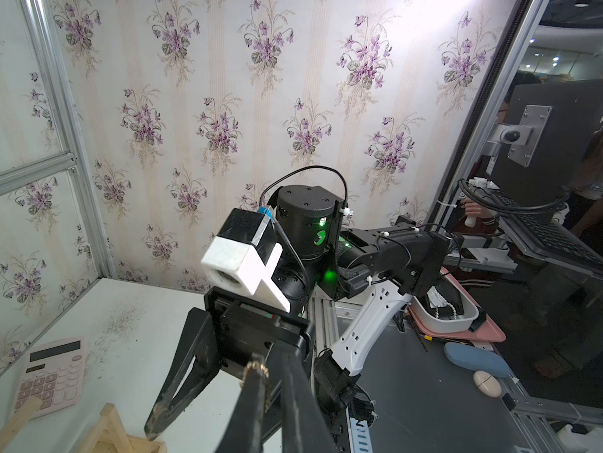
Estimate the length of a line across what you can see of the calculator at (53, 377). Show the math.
True size ~ 13.3 cm
Edge pixels: (22, 373), (82, 381)
Apparent size = sqrt((82 - 22)**2 + (381 - 373)**2) = 61 px
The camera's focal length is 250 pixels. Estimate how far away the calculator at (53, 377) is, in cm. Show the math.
Distance from the camera = focal length * true size / apparent size = 250 * 13.3 / 61 = 54.5 cm
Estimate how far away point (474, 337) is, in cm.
78.4
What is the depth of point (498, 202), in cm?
59.3
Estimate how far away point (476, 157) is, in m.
0.60
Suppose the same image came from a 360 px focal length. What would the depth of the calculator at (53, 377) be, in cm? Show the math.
Distance from the camera = focal length * true size / apparent size = 360 * 13.3 / 61 = 78.5 cm
